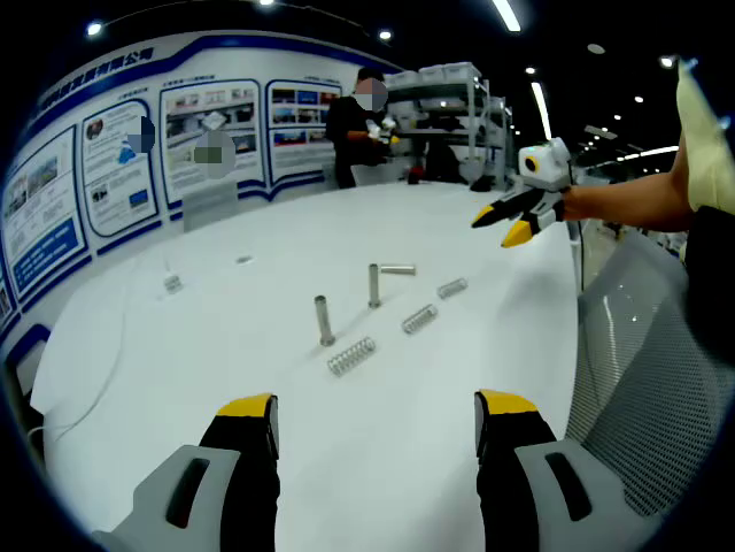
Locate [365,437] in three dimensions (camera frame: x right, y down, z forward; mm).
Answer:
(-5, 124, 166)

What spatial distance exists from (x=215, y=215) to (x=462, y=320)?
1.654 m

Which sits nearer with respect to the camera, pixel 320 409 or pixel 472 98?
pixel 320 409

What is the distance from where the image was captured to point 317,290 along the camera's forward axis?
366 millimetres

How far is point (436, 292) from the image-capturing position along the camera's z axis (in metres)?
0.340

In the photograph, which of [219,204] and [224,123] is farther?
[224,123]

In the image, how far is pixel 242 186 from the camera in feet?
6.192

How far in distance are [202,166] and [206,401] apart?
2129mm

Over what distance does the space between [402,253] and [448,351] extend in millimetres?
269

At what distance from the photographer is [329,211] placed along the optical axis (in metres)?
0.842

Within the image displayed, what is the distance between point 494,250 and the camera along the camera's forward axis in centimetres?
49.6

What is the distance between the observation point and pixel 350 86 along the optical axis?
2231mm

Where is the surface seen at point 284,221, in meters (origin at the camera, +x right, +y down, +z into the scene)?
(-0.293, -0.203, 0.757)

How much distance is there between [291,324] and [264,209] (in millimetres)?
851

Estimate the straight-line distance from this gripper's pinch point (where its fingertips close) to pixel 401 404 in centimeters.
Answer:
9.4

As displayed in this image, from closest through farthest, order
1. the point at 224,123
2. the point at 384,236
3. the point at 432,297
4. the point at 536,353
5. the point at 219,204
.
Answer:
the point at 536,353 → the point at 432,297 → the point at 384,236 → the point at 219,204 → the point at 224,123

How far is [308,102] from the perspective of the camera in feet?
6.480

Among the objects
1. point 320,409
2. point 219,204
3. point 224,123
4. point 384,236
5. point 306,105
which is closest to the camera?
point 320,409

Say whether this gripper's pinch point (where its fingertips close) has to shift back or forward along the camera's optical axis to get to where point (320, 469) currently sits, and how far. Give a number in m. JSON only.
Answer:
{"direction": "forward", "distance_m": 0.024}

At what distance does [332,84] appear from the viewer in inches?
80.81

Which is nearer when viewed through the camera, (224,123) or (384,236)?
(384,236)

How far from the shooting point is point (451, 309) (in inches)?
12.30

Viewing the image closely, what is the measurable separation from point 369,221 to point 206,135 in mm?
1871

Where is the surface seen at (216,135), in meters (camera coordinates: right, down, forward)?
(-1.323, -1.250, 1.472)

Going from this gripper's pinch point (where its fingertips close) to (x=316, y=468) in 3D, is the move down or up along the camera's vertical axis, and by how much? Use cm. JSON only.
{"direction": "down", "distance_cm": 8.1}

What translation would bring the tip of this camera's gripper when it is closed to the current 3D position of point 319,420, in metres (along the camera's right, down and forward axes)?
(-0.048, 0.058, 0.064)

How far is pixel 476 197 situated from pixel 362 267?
98.3 centimetres
